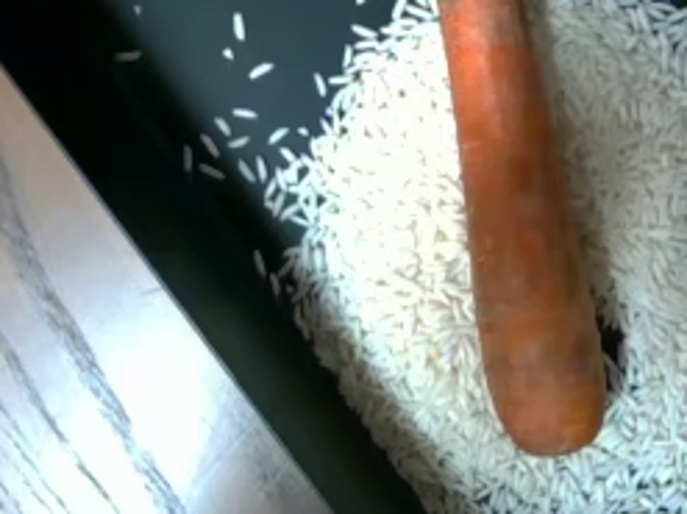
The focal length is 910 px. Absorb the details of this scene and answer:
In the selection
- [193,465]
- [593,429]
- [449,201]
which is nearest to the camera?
[593,429]

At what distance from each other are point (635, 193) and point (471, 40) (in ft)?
0.19

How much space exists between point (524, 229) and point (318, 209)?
2.22 inches

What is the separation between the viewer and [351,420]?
0.781ft

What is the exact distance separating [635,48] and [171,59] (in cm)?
11.5

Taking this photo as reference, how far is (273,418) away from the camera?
21.2 cm

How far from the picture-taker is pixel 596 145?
22.3cm

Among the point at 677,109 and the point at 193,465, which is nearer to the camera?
the point at 677,109

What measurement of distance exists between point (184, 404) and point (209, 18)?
0.10 meters

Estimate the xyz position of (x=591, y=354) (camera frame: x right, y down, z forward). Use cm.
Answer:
(5.8, 2.3, 20.8)

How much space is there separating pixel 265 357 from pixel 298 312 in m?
0.02

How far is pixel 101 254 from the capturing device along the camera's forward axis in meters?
0.25

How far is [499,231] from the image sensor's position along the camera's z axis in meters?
0.21

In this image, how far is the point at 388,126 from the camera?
230mm

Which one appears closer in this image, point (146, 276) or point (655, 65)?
point (655, 65)

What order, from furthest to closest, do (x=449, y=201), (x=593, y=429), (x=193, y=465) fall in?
(x=193, y=465) → (x=449, y=201) → (x=593, y=429)

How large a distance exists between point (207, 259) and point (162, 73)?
49 mm

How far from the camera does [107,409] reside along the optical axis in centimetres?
25.4

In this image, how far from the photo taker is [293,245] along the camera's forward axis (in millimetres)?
237

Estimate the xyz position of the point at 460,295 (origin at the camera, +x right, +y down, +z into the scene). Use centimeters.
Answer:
(3.0, 1.0, 23.3)

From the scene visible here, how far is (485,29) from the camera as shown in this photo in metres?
0.20

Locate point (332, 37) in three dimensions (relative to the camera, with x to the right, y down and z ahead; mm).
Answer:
(-3, -54, 229)

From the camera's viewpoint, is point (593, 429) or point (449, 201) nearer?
point (593, 429)
